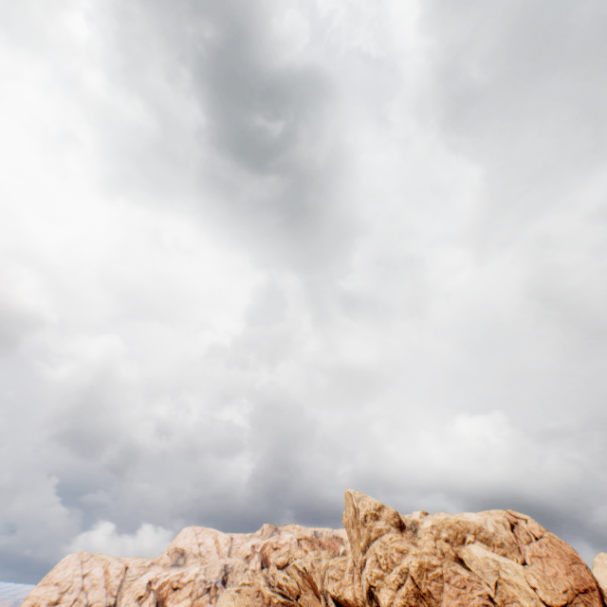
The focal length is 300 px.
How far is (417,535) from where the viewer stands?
65062 millimetres

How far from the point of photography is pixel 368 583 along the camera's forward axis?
5409 centimetres

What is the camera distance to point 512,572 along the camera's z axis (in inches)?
2219

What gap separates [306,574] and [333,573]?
10700mm

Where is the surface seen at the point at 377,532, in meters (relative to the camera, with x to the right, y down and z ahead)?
(15.04, 46.86, 62.09)

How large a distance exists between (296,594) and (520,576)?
179 ft

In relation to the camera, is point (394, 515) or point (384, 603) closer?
point (384, 603)

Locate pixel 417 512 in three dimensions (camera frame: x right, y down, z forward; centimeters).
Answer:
(2692, 4927, 7150)

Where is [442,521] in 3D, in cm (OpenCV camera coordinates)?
(2990, 4684, 6531)

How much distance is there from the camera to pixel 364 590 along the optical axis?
5509 cm

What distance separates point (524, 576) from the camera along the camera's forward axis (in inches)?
2221

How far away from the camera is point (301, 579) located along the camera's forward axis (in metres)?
79.9

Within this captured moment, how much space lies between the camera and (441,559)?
2270 inches

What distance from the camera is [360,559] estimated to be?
6100cm

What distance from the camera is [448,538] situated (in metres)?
62.9

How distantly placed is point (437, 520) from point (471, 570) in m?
11.1

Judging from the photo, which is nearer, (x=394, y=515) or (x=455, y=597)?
(x=455, y=597)

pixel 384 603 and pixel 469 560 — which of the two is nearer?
pixel 384 603

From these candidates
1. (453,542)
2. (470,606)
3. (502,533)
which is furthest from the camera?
(502,533)

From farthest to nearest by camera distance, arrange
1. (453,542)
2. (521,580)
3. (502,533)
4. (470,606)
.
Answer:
(502,533) → (453,542) → (521,580) → (470,606)

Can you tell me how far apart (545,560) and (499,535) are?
30.8ft

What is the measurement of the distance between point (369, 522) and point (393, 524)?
16.7 ft

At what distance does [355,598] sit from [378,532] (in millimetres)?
17867
